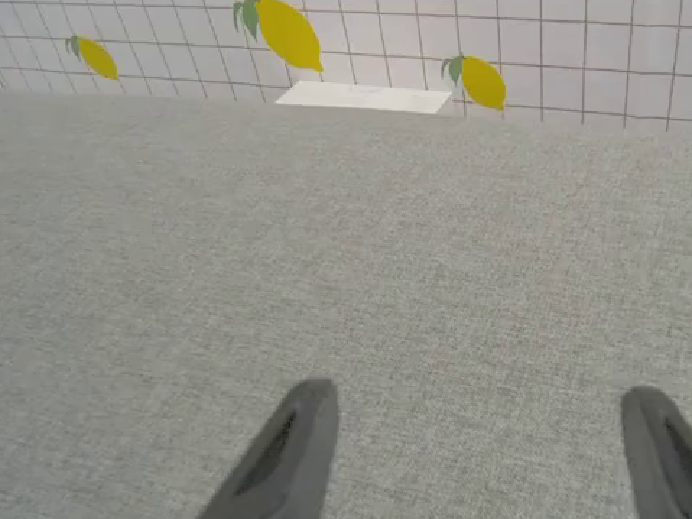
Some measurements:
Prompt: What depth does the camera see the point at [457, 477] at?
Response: ~16.9 centimeters

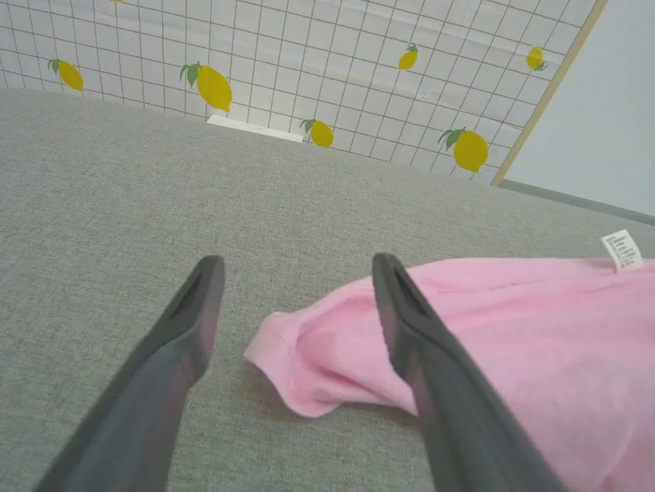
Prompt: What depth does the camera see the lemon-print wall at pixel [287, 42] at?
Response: ~73.9 centimeters

